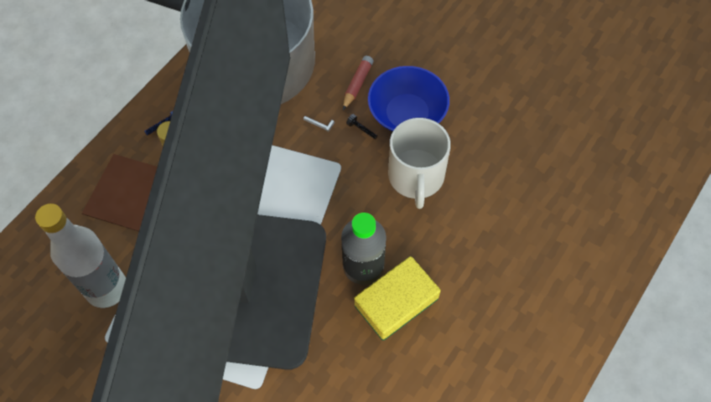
Operator: distance from the spot at [203, 85] to the bowl located at [407, 96]? Reply in plain English.
Robot: Straight-line distance, the spot at [203, 85] to the bowl located at [407, 96]: 60.4 cm.
Operator: The sponge located at [397, 298] is how far from the camera? Answer in a sentence.
Robot: The sponge located at [397, 298] has a depth from the camera of 107.4 cm.
Operator: Let me know the depth of the bowl located at [407, 96]. Answer in a sentence.
Robot: The image puts the bowl located at [407, 96] at a depth of 126.0 cm.
Operator: Taking depth into account, what's the distance between the mug located at [418, 152] and the bottle located at [81, 258]? Answer in a sentence.
Robot: The Euclidean distance from the mug located at [418, 152] to the bottle located at [81, 258] measures 51.4 cm.
